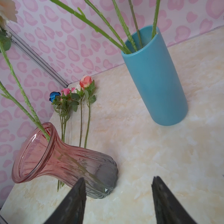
Which way should the end effector shift to line up with the pink vase at (64, 159), left or right?

Left

fingertips to the pink vase at (64, 159), forward component along the gripper's pointing direction only?

111 mm

